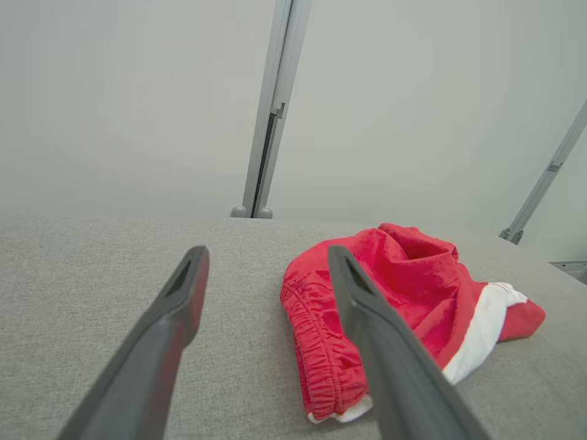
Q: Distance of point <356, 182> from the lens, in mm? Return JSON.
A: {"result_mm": 841}
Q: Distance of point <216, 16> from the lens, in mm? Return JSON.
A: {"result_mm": 561}
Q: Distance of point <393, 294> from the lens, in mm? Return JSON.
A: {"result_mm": 310}
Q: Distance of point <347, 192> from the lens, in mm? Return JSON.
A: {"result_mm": 845}
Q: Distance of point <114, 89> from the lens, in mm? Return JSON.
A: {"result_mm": 556}
